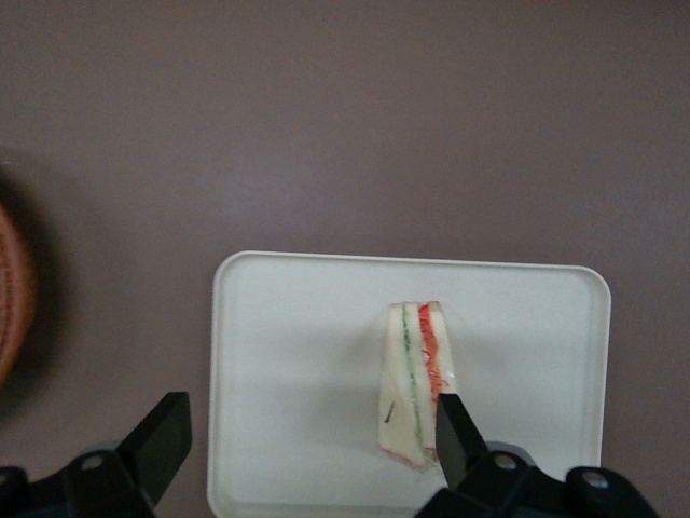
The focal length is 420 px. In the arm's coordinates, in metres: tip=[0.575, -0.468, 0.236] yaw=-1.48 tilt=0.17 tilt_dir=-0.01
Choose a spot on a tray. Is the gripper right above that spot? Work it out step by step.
Tray: at (300, 317)
Going straight down, the gripper lands at: (330, 320)
Offset right in the picture: about -0.029 m
Offset up in the picture: about 0.003 m
Picture right, in the arm's axes = (cos(yaw), sin(yaw)) = (cos(-1.48), sin(-1.48)) = (0.091, -0.996)
Picture up, in the arm's axes = (-sin(yaw), cos(yaw)) = (0.996, 0.091)
Move = offset right * picture right + offset up * picture up = -0.029 * (0.091, -0.996) + 0.003 * (0.996, 0.091) = (0.000, 0.029) m
Target = tip + move = (0.575, -0.468) + (0.000, 0.029) = (0.575, -0.439) m
Distance to move = sqrt(0.000^2 + 0.029^2) = 0.029 m
Lined up (within 0.02 m)? 0.029 >= 0.02, so no
